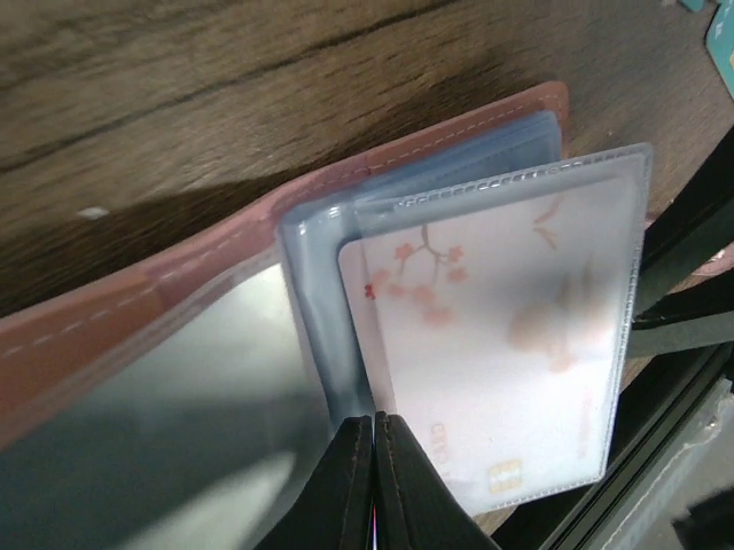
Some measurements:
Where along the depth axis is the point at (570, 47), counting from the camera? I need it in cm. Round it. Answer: 11 cm
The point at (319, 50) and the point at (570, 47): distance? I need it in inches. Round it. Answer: 3 in
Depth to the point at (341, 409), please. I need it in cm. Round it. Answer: 9 cm
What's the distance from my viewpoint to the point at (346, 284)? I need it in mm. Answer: 78 mm
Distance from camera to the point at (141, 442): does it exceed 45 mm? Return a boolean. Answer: true
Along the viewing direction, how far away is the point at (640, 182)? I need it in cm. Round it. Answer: 8 cm
